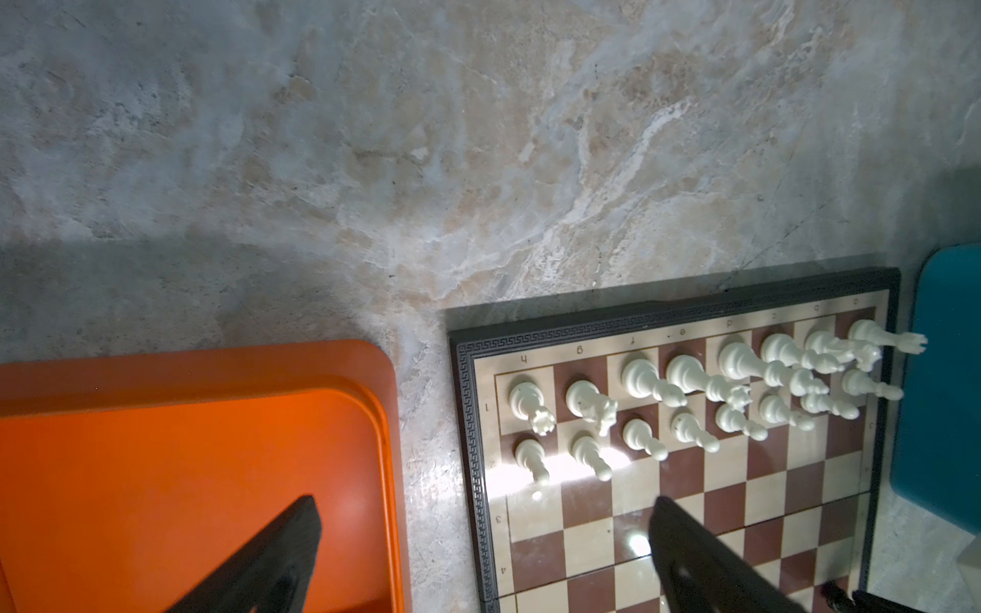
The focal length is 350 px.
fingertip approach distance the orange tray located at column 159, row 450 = 6.0 centimetres
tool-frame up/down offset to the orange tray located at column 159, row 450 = 4.0 centimetres down
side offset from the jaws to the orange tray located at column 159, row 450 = 15.3 centimetres left
